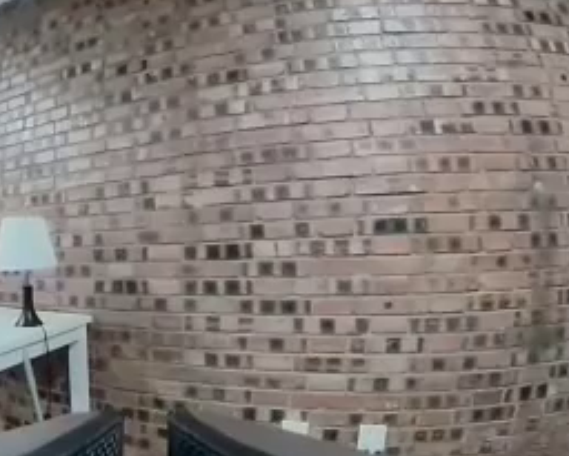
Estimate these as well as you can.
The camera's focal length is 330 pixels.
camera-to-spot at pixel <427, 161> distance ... 110.6 centimeters.
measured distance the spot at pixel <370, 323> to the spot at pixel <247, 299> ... 38.8 centimeters.
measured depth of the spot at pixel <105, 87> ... 112.3 centimeters.
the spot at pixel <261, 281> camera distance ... 107.9 centimeters.
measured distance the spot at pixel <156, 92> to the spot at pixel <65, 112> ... 41.1 centimeters.
